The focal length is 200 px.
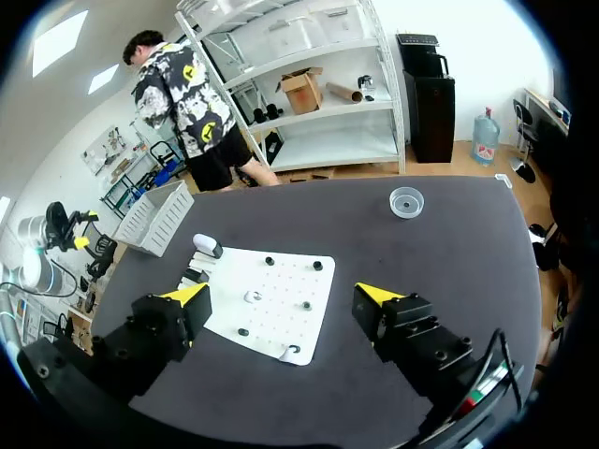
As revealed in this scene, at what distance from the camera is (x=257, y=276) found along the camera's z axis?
1.024 ft

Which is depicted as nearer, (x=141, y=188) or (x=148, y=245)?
(x=148, y=245)

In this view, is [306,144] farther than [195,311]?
Yes

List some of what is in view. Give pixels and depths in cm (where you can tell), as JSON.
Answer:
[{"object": "small clear dish", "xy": [407, 200]}, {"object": "board", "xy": [291, 271], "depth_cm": 29.5}]

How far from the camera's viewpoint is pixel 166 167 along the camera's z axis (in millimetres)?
2890

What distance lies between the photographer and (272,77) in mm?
1364

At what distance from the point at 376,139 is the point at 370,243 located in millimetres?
1474

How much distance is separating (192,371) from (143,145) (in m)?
4.443

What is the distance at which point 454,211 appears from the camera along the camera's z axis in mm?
247

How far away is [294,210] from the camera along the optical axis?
38.9 cm

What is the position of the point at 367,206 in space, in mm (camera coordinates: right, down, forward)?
(140, -21, 329)

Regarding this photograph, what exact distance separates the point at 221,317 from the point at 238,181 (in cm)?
192.8

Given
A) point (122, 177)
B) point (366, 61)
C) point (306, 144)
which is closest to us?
point (366, 61)

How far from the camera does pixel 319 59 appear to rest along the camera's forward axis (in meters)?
1.163

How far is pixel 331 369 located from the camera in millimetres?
185

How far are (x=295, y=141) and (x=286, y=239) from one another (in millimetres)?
1727

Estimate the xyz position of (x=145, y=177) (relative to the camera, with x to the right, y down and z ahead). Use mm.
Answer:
(-2916, -842, 3232)

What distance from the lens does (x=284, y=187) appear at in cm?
44.9
